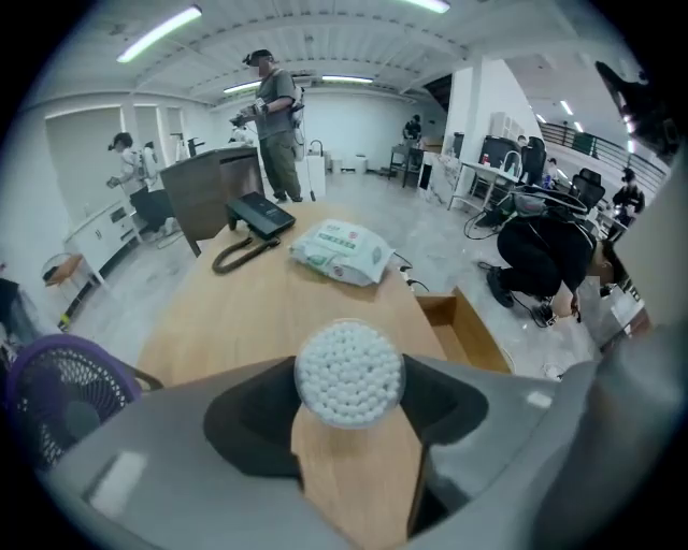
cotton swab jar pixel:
column 349, row 373
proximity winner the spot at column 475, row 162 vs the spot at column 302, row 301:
the spot at column 302, row 301
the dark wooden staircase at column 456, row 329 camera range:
no dark wooden staircase visible
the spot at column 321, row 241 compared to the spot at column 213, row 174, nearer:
the spot at column 321, row 241
